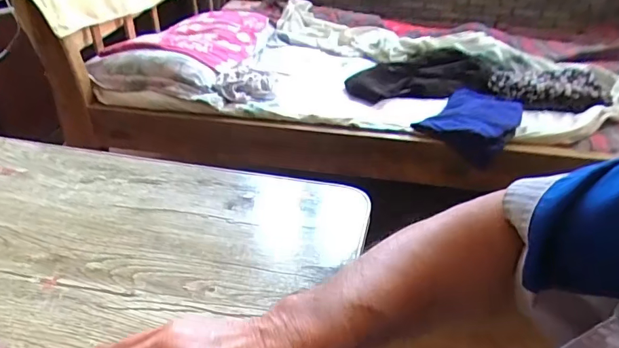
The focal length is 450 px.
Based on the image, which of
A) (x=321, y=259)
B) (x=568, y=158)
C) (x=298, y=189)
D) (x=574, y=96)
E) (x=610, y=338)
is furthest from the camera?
(x=574, y=96)

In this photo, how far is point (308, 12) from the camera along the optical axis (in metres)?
1.85

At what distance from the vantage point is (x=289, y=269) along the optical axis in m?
0.41

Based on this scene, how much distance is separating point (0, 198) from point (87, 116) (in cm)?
75.9

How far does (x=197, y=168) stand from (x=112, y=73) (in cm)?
80.2

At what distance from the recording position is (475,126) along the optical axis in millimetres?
991

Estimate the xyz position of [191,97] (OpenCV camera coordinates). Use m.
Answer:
(-0.305, -0.197, 1.150)

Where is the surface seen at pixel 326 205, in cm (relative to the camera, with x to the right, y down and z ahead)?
(2.0, 3.6, 50.5)

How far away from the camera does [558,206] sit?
12.37 inches

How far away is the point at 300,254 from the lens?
43.0cm

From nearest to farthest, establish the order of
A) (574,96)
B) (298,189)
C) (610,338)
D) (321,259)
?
1. (610,338)
2. (321,259)
3. (298,189)
4. (574,96)

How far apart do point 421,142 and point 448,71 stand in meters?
0.42

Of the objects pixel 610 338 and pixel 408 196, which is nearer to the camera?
pixel 610 338

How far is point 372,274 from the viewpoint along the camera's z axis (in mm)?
319

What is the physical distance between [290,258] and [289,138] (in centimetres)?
74.4

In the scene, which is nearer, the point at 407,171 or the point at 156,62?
the point at 407,171

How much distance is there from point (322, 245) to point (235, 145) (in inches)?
28.69

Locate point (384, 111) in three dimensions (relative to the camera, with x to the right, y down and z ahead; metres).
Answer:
(0.202, -0.167, 1.203)

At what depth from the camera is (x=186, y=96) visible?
3.773ft

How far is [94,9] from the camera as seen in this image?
1331mm

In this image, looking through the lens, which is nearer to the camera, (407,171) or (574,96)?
(407,171)

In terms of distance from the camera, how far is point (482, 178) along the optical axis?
1.02 meters

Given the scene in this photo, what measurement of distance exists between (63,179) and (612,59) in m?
1.47
